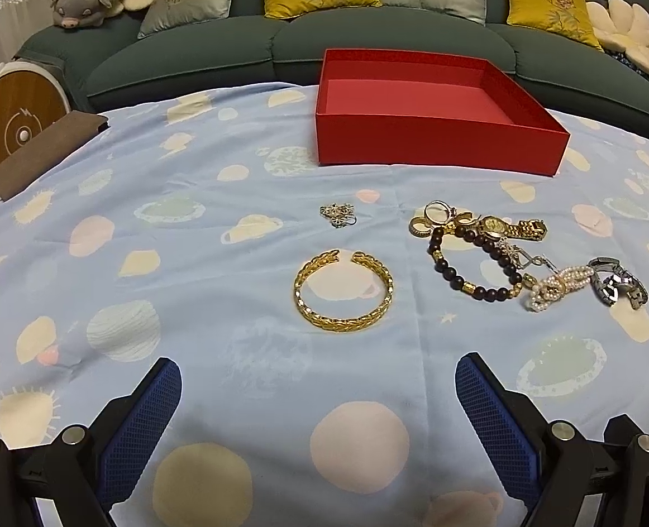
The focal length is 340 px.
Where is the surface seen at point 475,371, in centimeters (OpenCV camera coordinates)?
(4.7, 3.3, 9.6)

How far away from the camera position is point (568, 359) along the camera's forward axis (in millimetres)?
162

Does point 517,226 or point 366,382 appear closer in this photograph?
point 366,382

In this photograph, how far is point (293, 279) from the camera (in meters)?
0.213

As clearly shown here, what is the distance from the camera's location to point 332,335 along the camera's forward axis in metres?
0.186

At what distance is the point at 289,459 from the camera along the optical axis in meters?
0.141

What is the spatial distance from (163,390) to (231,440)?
69mm

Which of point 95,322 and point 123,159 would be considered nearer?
point 95,322

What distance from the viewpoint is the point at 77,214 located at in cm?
27.1

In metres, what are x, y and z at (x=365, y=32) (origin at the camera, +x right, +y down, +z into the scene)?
(0.115, -0.639, 0.798)

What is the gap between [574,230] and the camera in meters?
0.231

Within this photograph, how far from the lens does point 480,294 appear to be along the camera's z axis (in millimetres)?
194

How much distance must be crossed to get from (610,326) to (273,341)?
22.1 centimetres

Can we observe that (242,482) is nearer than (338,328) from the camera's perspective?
Yes

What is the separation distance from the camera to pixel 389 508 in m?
0.122

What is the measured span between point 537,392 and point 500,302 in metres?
0.062

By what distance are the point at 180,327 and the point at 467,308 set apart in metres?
0.171

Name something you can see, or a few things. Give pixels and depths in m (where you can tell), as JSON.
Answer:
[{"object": "gold bangle", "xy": [344, 291]}, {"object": "tabletop", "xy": [206, 253], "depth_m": 0.231}, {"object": "red box", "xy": [437, 113]}]
